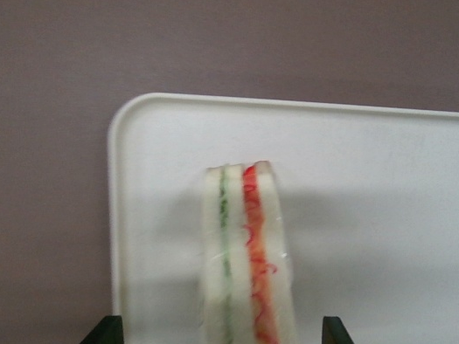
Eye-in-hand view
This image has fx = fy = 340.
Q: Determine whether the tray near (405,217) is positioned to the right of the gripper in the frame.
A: yes
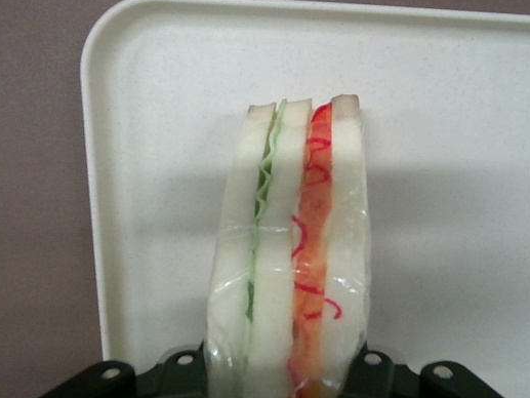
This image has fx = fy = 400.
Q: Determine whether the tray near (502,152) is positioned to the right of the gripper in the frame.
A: yes
